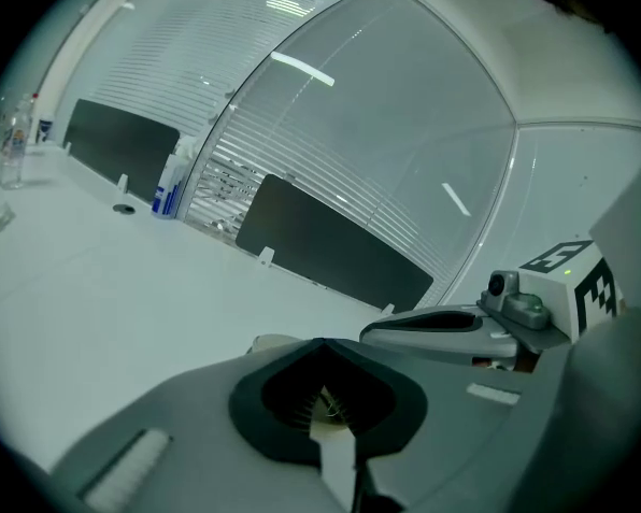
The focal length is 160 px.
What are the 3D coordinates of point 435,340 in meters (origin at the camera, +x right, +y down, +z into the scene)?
(0.066, 0.048, 0.075)

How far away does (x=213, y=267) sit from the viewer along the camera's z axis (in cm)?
34.1

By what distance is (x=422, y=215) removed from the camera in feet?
1.941

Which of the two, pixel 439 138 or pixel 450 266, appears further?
pixel 450 266

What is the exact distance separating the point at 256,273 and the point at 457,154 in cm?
94.5

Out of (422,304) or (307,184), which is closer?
(307,184)

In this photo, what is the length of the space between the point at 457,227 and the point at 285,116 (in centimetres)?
86.2

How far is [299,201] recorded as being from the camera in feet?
1.489

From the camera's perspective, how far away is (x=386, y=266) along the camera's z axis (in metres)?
0.576

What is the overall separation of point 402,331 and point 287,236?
43.0 cm

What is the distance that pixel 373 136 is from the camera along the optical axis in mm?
463

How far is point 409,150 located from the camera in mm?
497

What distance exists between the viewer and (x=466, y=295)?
0.684m

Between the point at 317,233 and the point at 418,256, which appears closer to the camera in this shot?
the point at 317,233

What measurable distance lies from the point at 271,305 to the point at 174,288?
0.192 meters

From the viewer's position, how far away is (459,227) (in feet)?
2.143

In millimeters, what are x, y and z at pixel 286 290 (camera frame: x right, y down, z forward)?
(-91, 93, 427)

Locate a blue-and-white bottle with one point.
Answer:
[171,183]
